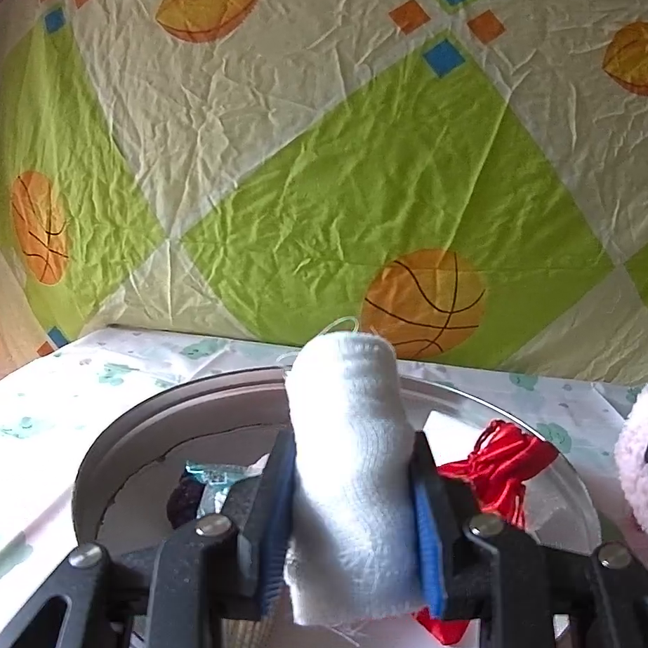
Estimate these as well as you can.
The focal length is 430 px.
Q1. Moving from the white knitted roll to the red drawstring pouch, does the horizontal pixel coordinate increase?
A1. yes

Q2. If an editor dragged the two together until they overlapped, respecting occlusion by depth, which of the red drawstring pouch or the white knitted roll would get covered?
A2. the red drawstring pouch

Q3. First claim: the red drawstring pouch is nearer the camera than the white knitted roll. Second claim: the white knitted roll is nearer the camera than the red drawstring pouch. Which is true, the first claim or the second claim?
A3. the second claim

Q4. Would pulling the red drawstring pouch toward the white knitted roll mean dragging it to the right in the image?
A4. no

